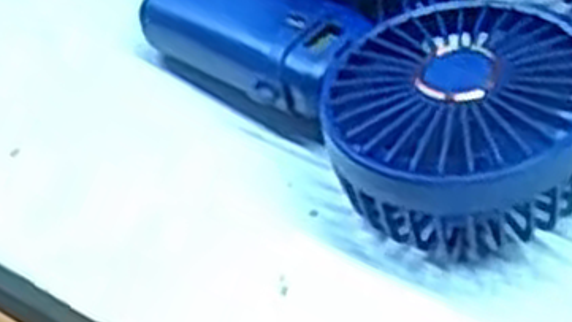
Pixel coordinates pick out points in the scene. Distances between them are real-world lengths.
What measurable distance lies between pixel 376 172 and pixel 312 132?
0.066 metres

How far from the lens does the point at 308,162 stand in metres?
0.426

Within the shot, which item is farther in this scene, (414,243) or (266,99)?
(266,99)

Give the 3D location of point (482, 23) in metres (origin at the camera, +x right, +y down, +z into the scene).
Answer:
(0.067, -0.047, 0.420)

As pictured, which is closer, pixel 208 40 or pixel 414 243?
pixel 414 243

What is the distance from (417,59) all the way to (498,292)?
0.076 meters

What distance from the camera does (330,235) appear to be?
401 mm

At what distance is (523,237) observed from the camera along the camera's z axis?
383 millimetres

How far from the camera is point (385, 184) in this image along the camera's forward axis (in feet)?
1.192

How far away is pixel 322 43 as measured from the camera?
421mm

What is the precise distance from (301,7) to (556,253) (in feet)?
0.420

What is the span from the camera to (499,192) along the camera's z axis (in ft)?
1.148

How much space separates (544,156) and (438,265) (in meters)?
0.054

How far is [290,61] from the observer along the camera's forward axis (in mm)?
422

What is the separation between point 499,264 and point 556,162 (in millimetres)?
45

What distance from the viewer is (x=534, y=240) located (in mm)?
383

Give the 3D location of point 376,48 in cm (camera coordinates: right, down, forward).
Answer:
(3.0, -3.7, 40.2)

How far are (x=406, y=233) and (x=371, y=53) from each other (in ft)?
0.201

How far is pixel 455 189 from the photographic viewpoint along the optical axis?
1.155 ft

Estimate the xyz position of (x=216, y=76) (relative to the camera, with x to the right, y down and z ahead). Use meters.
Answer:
(-0.025, -0.030, 0.445)
